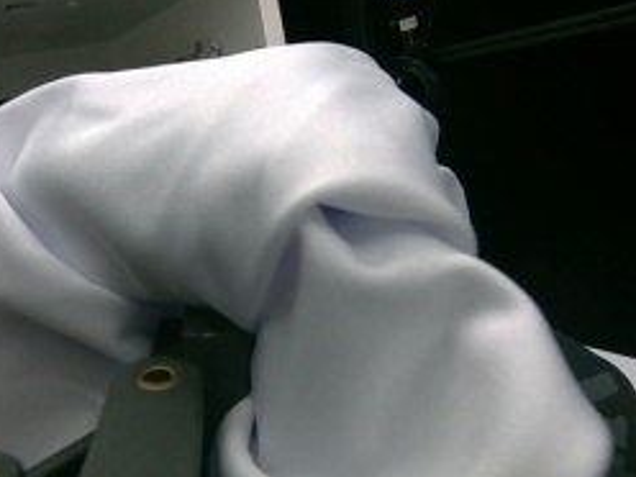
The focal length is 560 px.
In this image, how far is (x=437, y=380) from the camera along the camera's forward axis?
0.068 meters

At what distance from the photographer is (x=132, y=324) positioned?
0.286ft

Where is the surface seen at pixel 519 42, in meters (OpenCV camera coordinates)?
(0.415, -0.412, 1.247)

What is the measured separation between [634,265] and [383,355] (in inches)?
51.13

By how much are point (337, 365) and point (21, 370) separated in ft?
0.192

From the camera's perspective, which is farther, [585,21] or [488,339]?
[585,21]

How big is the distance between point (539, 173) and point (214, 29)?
17.872 feet

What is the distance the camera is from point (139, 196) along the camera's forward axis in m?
0.080

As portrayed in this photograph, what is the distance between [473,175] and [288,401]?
4.567ft

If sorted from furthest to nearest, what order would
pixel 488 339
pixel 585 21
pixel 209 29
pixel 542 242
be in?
pixel 209 29, pixel 542 242, pixel 585 21, pixel 488 339

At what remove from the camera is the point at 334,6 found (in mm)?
1453

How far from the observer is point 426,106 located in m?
1.383

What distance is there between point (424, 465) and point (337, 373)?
0.014 metres

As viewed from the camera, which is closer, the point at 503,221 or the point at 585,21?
the point at 585,21

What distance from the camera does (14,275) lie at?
83 mm

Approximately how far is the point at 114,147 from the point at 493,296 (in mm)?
57

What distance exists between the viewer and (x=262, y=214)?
0.074 meters

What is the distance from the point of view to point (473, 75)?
52.59 inches

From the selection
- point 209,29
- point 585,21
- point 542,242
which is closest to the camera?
point 585,21

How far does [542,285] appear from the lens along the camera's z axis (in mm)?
1363

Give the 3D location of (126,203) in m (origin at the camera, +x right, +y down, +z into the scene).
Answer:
(-0.029, -0.005, 0.080)

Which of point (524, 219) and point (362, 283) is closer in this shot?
point (362, 283)

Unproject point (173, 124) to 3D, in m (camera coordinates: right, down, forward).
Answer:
(-0.022, -0.017, 0.082)
